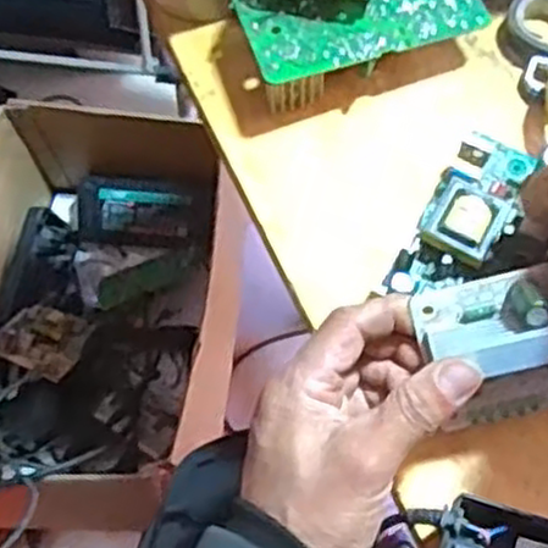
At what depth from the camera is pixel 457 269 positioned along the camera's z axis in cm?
45.8

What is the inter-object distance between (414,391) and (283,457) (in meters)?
0.062

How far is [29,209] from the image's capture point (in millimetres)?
1024

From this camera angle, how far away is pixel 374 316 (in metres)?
0.403

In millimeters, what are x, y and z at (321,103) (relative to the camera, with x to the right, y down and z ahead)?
(29, -100, 524)

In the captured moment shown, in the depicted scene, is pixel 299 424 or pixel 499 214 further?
pixel 499 214

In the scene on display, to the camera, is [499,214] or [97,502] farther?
[97,502]

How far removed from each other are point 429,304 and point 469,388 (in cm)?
5.1

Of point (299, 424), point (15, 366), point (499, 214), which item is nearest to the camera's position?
point (299, 424)

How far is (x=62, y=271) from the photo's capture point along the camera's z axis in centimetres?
106.1

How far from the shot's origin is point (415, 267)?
468mm

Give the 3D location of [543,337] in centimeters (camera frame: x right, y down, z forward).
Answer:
(11.7, 2.8, 37.6)

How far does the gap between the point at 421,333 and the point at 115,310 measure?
67.0cm

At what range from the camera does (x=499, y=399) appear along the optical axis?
42.3cm

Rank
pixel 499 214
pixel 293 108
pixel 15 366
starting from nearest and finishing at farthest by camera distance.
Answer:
pixel 499 214
pixel 293 108
pixel 15 366

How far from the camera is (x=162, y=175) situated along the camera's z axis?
106.7 centimetres

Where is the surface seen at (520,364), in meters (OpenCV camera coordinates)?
(0.108, 0.040, 0.380)

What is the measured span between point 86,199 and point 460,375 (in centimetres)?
75.9

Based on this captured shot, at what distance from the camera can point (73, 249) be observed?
1076 millimetres

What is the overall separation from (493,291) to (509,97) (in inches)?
6.46

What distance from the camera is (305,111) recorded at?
527 millimetres

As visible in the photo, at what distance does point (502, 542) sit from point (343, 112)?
10.21 inches
